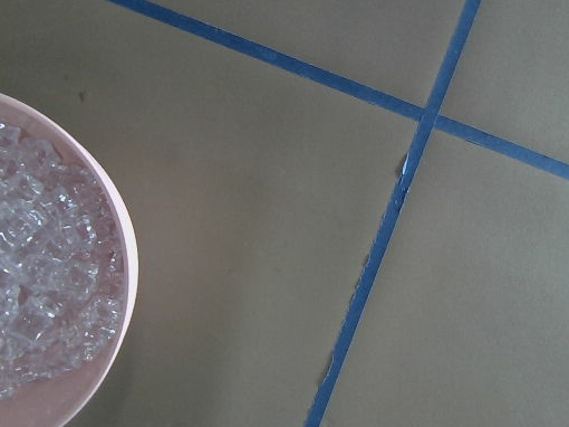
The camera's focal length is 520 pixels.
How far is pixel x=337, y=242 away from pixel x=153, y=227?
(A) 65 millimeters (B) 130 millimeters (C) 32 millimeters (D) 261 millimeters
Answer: B
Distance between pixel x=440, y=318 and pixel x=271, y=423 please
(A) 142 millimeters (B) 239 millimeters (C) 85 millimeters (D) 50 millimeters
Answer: A
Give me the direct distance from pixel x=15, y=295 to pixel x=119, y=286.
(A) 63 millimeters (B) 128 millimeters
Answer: A
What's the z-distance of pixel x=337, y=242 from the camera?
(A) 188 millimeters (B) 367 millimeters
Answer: B
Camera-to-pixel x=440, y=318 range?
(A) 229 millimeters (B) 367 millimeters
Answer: B
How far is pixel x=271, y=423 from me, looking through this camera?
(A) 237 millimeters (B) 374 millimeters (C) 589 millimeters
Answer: B
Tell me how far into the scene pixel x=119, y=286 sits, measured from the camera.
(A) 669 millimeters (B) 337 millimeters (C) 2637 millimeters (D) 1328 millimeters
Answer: B
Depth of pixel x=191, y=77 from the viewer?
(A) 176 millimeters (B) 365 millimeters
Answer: B
